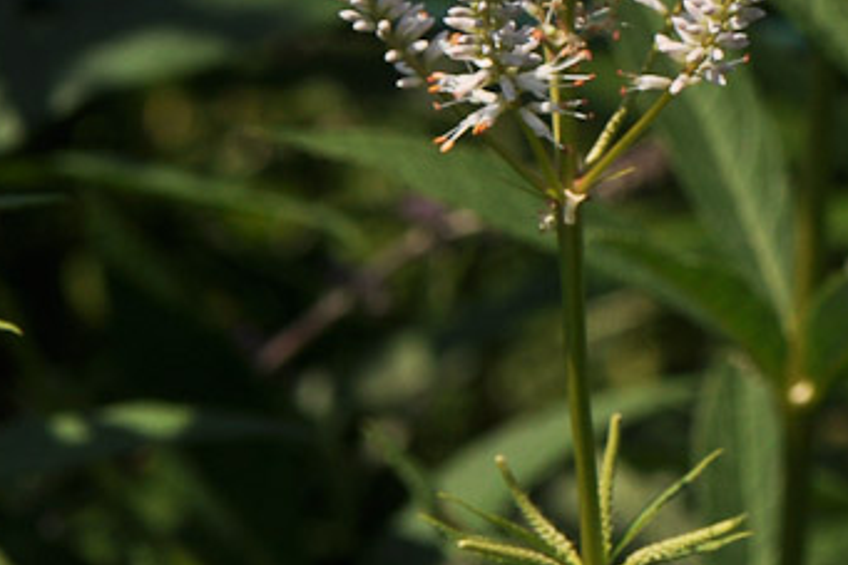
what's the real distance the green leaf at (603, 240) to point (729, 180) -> 9.5 centimeters
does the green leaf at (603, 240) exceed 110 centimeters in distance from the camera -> No
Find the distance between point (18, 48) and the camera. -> 69.9 centimeters
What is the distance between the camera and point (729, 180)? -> 62.9 centimeters
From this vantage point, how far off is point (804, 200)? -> 61.2 centimeters
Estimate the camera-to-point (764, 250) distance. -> 62.0 centimeters
